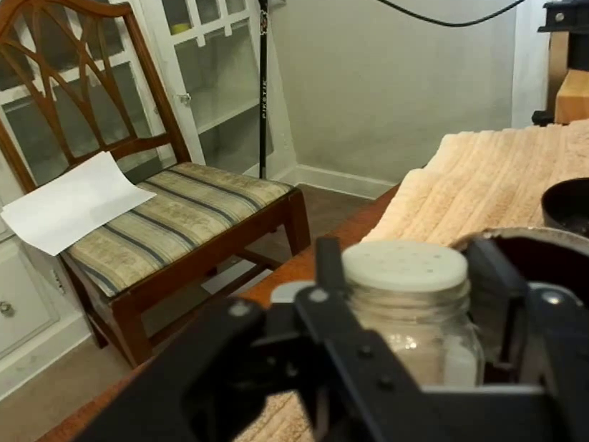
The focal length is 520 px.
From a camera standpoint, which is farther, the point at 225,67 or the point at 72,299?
the point at 225,67

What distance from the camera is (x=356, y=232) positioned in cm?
40.5

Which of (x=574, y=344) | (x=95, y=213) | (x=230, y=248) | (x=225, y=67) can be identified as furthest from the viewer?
(x=225, y=67)

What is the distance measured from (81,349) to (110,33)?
87.1cm

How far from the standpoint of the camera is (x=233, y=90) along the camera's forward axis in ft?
6.227

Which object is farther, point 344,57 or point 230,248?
point 344,57

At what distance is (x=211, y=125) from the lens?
185.5cm

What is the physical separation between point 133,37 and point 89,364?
0.883 meters

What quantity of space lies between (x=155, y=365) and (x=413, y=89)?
1680 millimetres

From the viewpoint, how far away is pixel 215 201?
3.961ft

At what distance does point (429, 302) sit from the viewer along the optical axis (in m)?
0.146

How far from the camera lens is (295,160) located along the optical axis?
7.081ft

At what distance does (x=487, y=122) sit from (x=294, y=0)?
0.761 m

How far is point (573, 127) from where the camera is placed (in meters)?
0.469

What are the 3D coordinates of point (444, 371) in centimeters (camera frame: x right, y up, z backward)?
(4.1, -4.1, -14.2)

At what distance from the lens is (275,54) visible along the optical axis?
6.350 feet

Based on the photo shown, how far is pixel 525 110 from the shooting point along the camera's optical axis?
1.469 metres

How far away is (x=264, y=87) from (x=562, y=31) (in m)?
1.381

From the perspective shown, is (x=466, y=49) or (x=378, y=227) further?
(x=466, y=49)

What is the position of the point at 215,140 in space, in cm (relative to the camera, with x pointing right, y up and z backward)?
(-28.4, 29.1, -190.2)

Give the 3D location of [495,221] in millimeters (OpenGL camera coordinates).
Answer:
(146, 0, -378)

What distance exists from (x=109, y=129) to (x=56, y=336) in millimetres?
590

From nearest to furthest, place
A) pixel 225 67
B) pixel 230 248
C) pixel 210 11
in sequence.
pixel 230 248 < pixel 210 11 < pixel 225 67
